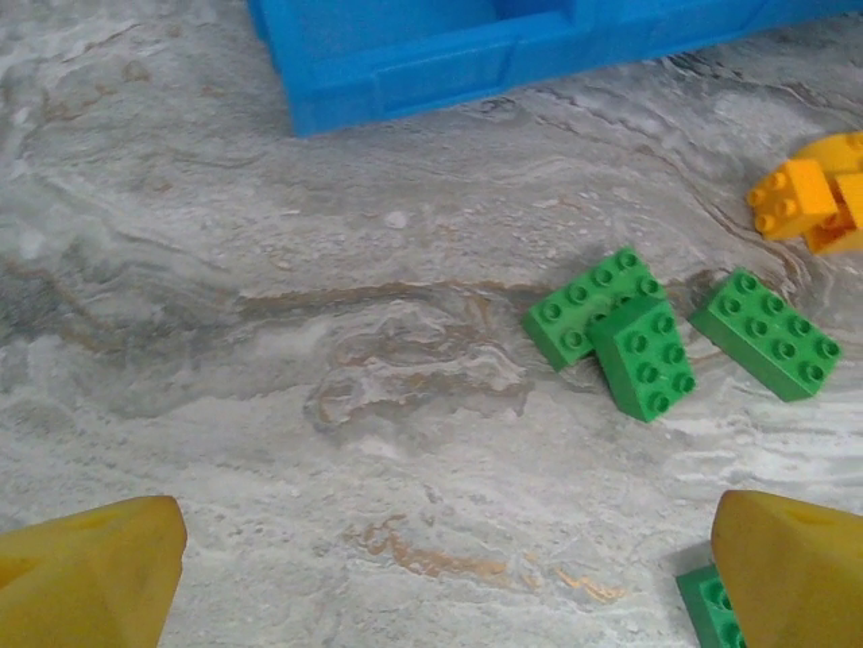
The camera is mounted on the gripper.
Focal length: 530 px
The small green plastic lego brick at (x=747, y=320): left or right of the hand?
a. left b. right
b.
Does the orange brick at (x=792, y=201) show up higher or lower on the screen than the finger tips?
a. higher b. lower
a.
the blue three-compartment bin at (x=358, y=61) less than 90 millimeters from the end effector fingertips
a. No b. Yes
a.
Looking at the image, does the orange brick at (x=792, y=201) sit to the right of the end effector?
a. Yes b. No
a.
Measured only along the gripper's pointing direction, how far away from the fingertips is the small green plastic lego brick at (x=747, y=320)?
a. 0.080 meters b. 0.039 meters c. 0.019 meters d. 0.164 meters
d.
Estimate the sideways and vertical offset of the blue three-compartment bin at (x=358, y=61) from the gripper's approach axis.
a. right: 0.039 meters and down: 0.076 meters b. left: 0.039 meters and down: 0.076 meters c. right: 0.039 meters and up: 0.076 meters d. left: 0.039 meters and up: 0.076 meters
d.
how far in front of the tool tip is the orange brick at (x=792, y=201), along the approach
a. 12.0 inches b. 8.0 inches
b.
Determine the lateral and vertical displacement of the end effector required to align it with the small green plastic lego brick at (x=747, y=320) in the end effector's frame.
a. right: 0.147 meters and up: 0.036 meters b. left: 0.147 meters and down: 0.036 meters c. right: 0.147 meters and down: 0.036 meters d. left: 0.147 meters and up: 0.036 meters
c.
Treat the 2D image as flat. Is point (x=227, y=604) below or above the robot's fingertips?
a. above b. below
b.
